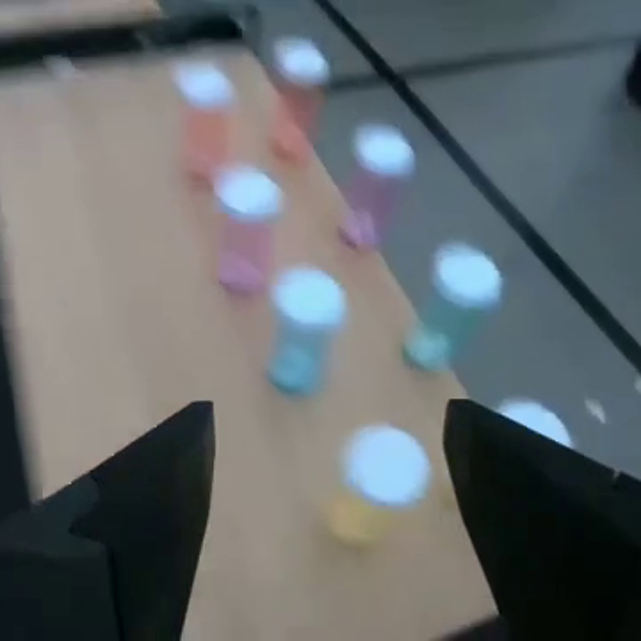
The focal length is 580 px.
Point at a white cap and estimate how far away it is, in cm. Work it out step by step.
Position in the image: (387, 460)
Endpoints: (344, 465), (430, 465)
Apparent size = 430 - 344 = 86 px
Physical size ~ 2.8 cm
Depth = focal length * physical size / apparent size = 580 * 2.8 / 86 = 18.9 cm
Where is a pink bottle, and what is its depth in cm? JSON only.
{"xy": [248, 194], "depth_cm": 25.3}
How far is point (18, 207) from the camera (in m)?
0.318
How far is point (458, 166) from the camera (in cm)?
194.9
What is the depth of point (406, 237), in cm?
172.9
